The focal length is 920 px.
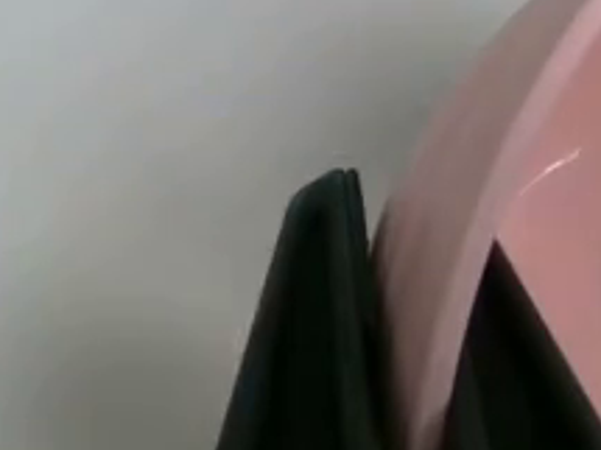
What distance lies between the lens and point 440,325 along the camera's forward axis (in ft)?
0.26

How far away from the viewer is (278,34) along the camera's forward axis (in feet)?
0.68

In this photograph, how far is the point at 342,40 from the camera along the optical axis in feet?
0.69

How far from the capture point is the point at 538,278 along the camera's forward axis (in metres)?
0.15

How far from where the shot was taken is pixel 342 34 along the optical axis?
20.9cm

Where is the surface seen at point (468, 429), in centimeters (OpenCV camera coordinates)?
(1.5, 1.8, 7.8)

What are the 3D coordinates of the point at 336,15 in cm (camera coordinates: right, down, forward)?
(0.8, -4.8, 21.0)

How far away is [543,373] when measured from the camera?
8.3cm

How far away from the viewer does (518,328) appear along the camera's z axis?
0.288ft

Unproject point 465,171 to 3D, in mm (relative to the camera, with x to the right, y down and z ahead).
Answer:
(16, -5, 86)

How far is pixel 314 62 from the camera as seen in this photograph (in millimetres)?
208

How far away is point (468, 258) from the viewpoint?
79 mm
